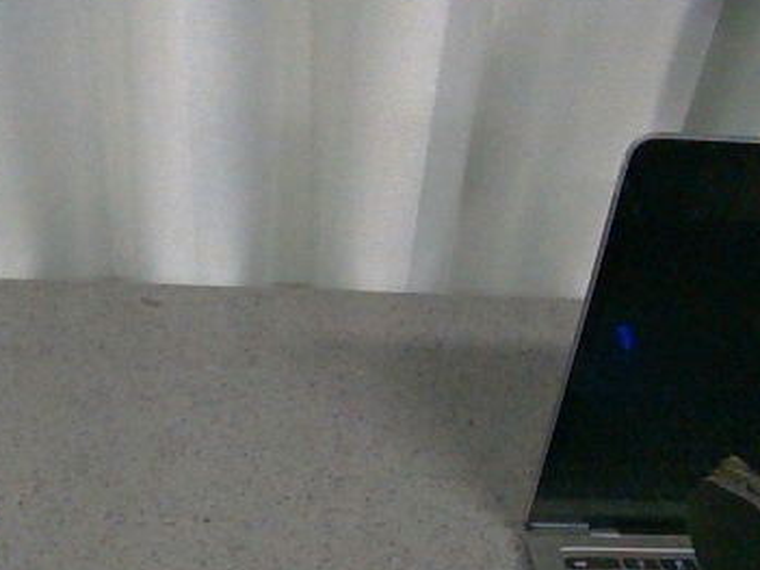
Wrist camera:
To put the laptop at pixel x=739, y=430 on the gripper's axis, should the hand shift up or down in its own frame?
The gripper should go down.
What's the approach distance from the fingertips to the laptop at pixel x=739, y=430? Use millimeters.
The laptop at pixel x=739, y=430 is 240 mm ahead.
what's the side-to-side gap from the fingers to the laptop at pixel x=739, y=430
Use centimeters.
It's 21.4 cm to the right.
